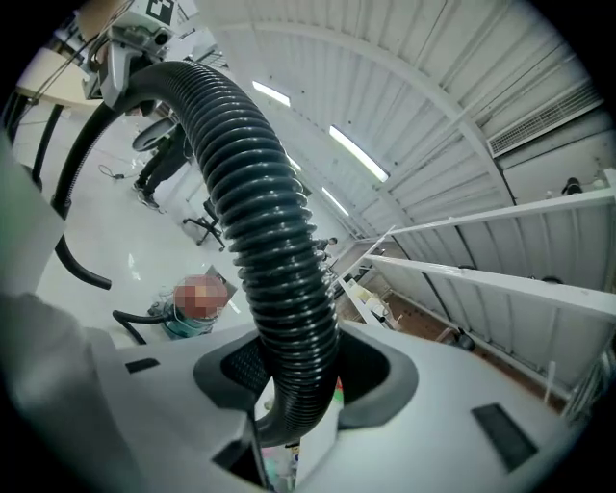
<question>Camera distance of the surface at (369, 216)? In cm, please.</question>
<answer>424.9 cm</answer>
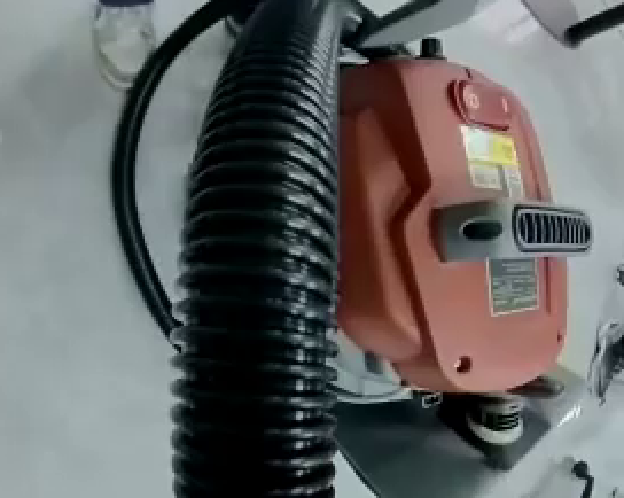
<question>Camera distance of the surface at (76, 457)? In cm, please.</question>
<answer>35.2 cm</answer>
